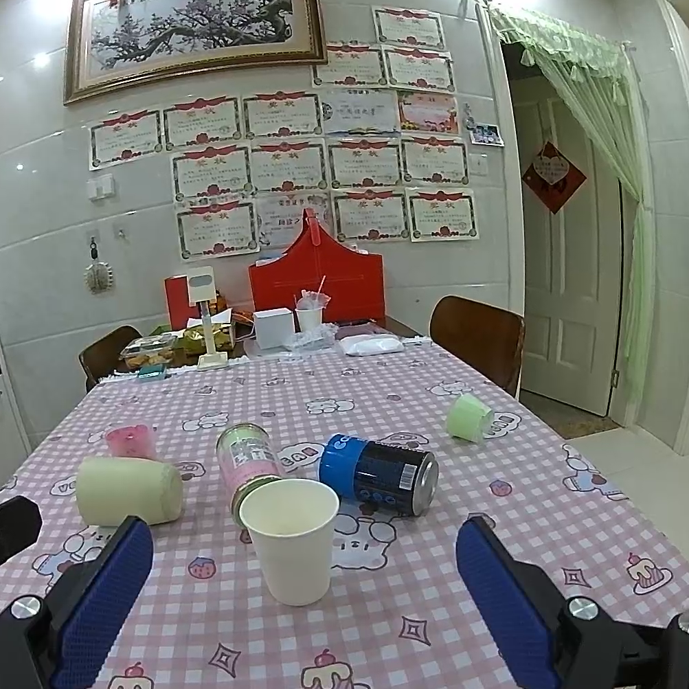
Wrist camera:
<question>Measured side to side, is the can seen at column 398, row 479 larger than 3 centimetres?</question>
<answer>Yes.</answer>
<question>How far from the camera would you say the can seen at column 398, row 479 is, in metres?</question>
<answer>0.395 metres.</answer>
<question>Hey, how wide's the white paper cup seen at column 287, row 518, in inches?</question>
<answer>2.3 inches.</answer>
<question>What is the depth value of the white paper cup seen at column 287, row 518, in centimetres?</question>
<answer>33.6 centimetres.</answer>
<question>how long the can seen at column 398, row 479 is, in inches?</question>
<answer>4.8 inches.</answer>
